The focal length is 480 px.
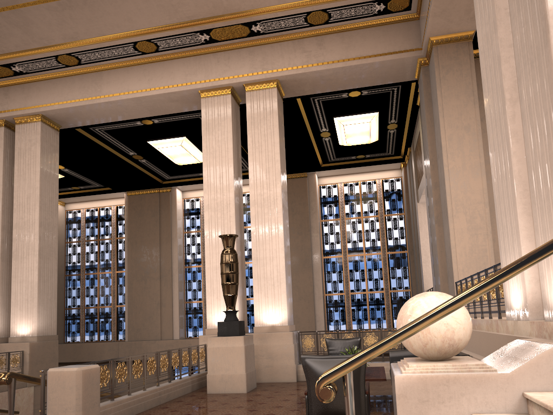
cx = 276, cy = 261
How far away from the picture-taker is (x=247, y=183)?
1782cm

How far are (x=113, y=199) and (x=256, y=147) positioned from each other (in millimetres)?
10679

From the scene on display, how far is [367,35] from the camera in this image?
9.82 m

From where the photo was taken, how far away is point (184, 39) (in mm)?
10167

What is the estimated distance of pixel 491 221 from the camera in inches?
358

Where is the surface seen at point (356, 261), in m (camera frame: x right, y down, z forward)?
(2.82, -0.03, 16.83)

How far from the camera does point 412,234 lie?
616 inches

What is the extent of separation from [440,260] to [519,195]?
540 cm

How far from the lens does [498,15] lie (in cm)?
414

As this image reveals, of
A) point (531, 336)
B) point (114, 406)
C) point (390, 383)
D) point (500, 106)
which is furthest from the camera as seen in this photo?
point (390, 383)

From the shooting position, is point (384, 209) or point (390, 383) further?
point (384, 209)

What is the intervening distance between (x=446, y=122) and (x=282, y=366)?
5.52m

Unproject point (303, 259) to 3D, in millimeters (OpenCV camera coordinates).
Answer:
(930, -106, 16552)

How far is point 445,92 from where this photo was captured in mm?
8821

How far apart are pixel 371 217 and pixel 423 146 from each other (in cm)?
546

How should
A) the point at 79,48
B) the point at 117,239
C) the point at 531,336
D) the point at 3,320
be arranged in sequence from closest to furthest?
1. the point at 531,336
2. the point at 79,48
3. the point at 3,320
4. the point at 117,239

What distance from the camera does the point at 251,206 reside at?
1009 centimetres

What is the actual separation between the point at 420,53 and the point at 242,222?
5.07 metres

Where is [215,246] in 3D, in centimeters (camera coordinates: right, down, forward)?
(-130, -34, 1016)

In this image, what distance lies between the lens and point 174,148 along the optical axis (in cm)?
1390

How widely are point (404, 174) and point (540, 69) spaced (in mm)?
13294

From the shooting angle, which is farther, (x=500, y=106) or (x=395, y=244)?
(x=395, y=244)

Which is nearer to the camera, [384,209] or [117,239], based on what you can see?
[384,209]
